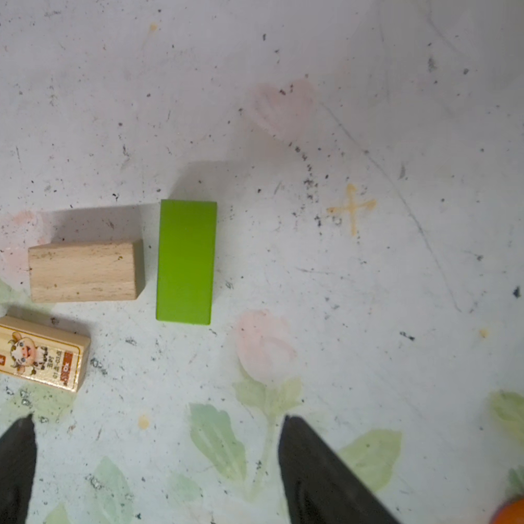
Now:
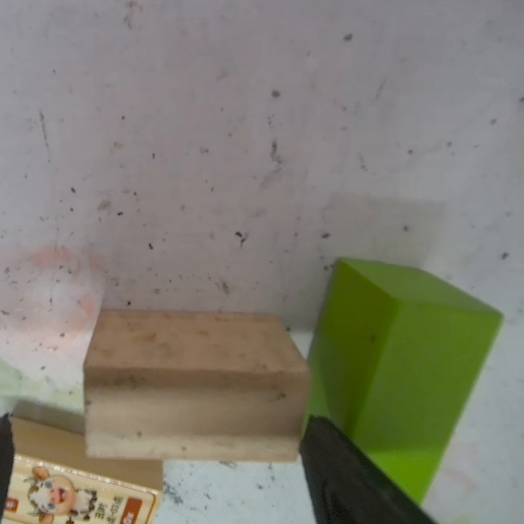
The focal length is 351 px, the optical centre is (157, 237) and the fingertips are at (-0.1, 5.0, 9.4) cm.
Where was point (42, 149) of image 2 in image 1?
[17, 164]
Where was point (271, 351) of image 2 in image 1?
[120, 241]
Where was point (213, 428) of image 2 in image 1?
[90, 279]
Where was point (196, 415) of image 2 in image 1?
[81, 272]
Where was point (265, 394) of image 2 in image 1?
[112, 257]
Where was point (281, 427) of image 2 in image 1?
[123, 276]
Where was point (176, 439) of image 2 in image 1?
[73, 287]
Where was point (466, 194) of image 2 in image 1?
[227, 159]
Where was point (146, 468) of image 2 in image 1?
[75, 334]
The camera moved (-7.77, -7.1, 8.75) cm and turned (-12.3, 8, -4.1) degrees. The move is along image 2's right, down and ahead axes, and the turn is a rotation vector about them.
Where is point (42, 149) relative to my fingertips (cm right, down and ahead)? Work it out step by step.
Same point in image 1: (17, 164)
Lens distortion: small
Corrected for the turn = (17, 164) rotated by (12.3, -8, 4.1) degrees = (-48, 58)
Disparity in y = 58 - 149 = -91 px
Pixels from centre = 58 - 237 = -179 px
Depth = (focal length * move down - pixels from centre * move ahead) / disparity = (351 * (-7.1) - (-179) * 8.75) / (-91) = (-2492.1 - (-1566.25)) / (-91) = -925.85 / (-91) = 10.2 cm
Right of the camera = (x - centre x) * depth / focal length = (42 - 157) * 10.2 / 351 = -3.3 cm
Down from the camera = (y - centre y) * depth / focal length = (149 - 237) * 10.2 / 351 = -2.6 cm
From the fingertips = (right, down, depth) - fingertips = (-3.3, -2.6, 10.2) - (-0.1, 5.0, 9.4) = (-3.2, -7.6, 0.8) cm
Between the fingers? no
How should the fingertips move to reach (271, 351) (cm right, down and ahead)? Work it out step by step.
Same point in image 1: (120, 241)
Lens distortion: small
Corrected for the turn = (120, 241) rotated by (12.3, -8, 4.1) degrees = (70, 159)
Disparity in x = 70 - 271 = -201 px
Pixels from centre = 70 - 157 = -87 px
Depth = (focal length * move right - pixels from centre * move ahead) / disparity = (351 * (-7.77) - (-87) * 8.75) / (-201) = (-2727.27 - (-761.25)) / (-201) = -1966.02 / (-201) = 9.8 cm
Right of the camera: about 3.2 cm
Down from the camera: about 3.0 cm
From the fingertips = (right, down, depth) - fingertips = (3.2, 3.0, 9.8) - (-0.1, 5.0, 9.4) = (3.3, -2.0, 0.4) cm
Between the fingers? maybe
